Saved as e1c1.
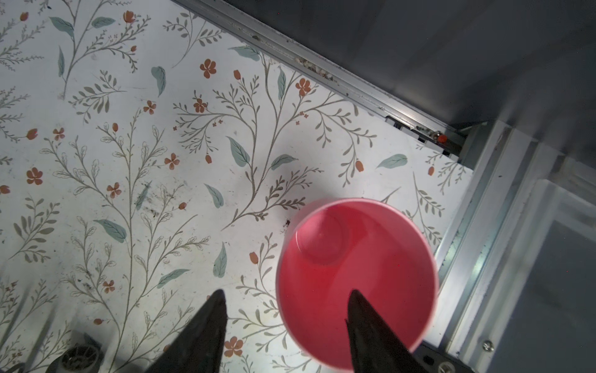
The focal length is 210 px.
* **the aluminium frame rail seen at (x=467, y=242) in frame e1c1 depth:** 20 cm.
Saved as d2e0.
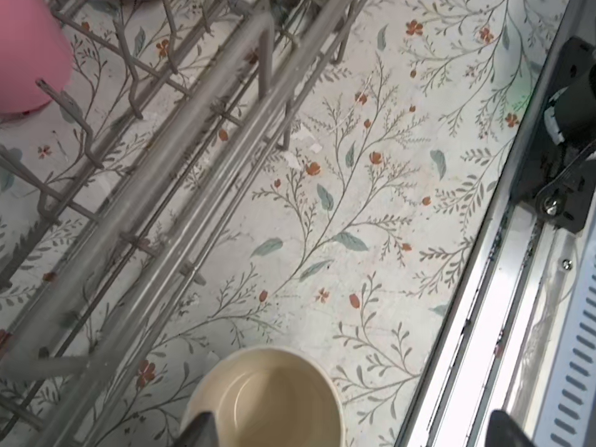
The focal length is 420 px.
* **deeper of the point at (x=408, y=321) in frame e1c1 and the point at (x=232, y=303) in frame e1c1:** The point at (x=232, y=303) in frame e1c1.
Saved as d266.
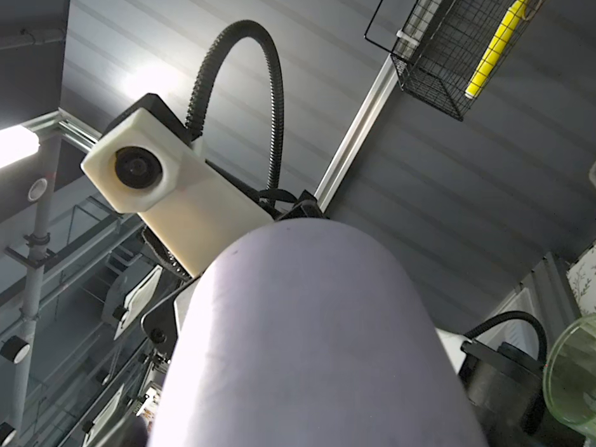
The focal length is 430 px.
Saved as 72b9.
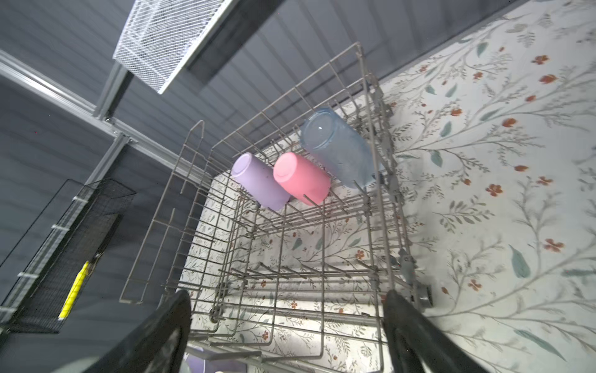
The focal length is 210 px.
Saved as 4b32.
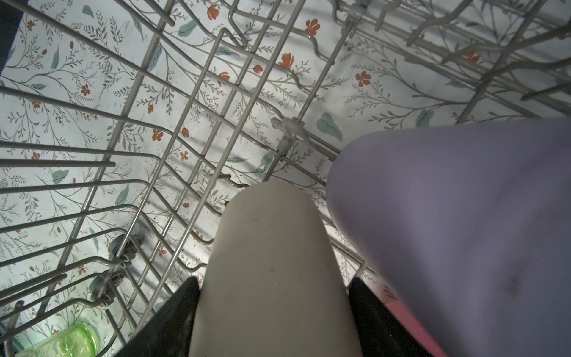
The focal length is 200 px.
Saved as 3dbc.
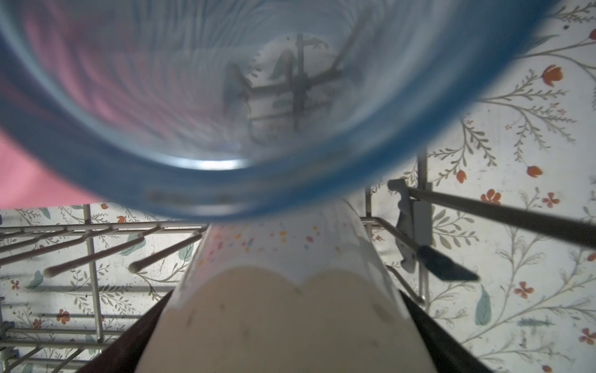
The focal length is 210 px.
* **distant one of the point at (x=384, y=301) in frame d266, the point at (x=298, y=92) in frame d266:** The point at (x=298, y=92) in frame d266.
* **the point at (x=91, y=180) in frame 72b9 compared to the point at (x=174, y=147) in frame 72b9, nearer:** The point at (x=91, y=180) in frame 72b9.
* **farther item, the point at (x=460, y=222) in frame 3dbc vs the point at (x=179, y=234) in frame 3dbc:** The point at (x=179, y=234) in frame 3dbc.
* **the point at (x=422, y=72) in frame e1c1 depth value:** 20 cm.
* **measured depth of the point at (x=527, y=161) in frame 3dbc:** 18 cm.
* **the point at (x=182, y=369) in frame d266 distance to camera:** 9 cm.
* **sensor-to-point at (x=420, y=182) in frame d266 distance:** 72 cm.
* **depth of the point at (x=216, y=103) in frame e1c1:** 21 cm.
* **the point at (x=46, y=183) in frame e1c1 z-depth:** 21 cm.
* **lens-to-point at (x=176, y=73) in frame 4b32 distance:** 24 cm.
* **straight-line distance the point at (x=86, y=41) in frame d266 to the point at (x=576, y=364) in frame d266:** 86 cm.
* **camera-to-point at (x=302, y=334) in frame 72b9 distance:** 38 cm.
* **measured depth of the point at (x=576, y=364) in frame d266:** 35 cm.
